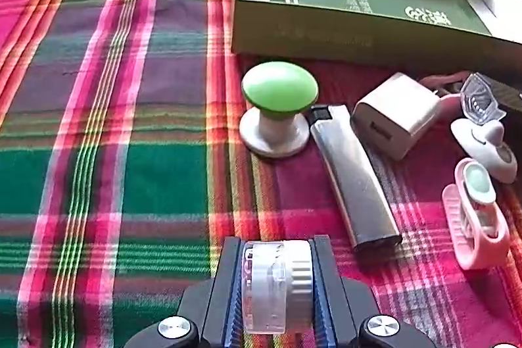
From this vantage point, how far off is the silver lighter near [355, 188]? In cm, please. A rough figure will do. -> 17 centimetres.
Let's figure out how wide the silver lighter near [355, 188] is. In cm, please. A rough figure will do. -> 2 centimetres.
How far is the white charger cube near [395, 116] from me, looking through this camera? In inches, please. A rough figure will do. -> 7 inches.
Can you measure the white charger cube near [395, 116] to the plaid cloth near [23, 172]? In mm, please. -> 178 millimetres.
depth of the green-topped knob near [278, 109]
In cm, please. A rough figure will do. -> 17 centimetres.
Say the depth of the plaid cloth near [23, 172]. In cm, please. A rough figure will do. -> 17 centimetres.
